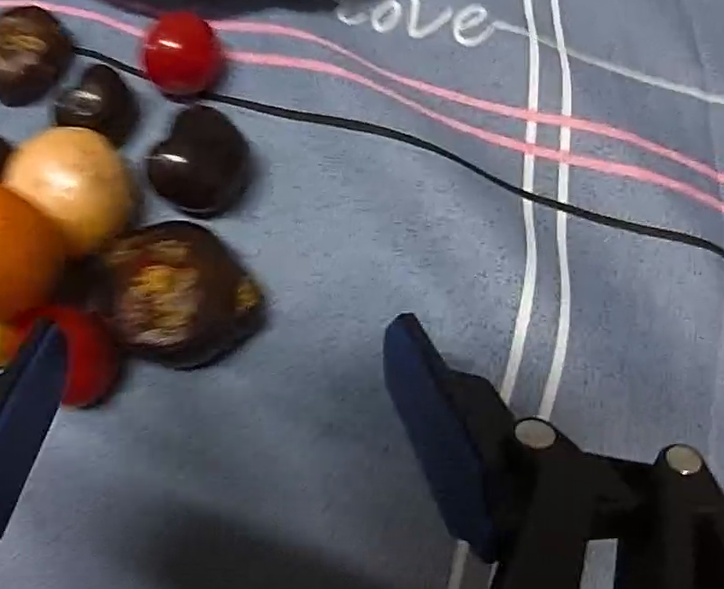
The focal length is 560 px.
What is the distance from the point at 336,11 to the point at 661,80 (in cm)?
14.6

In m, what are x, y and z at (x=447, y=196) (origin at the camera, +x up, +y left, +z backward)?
(0.030, -0.028, -0.176)

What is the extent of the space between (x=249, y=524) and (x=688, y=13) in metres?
0.28

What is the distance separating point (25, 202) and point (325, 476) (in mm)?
112

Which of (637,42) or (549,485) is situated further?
(637,42)

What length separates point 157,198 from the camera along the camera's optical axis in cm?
17.7

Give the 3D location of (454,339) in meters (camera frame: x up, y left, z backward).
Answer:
(-0.014, -0.028, -0.168)

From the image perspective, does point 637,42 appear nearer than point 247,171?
No

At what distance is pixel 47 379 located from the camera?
9.3 cm

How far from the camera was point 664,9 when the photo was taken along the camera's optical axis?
0.707ft

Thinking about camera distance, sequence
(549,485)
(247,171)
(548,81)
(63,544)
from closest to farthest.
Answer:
(549,485) → (63,544) → (247,171) → (548,81)

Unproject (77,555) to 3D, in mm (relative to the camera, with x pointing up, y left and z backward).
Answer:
(-83, 78, -138)

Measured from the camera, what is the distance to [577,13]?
21.2 centimetres

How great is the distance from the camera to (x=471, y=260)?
0.17 meters

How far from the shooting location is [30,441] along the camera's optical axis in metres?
0.08

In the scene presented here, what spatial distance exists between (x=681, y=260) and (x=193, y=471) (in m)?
0.17

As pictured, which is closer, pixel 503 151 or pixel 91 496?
pixel 91 496

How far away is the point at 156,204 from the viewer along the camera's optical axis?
177 millimetres

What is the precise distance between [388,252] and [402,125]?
0.04m

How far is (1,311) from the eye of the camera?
4.82 inches

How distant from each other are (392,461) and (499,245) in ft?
0.24

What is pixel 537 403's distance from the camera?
16.1cm

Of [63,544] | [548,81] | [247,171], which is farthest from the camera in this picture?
[548,81]
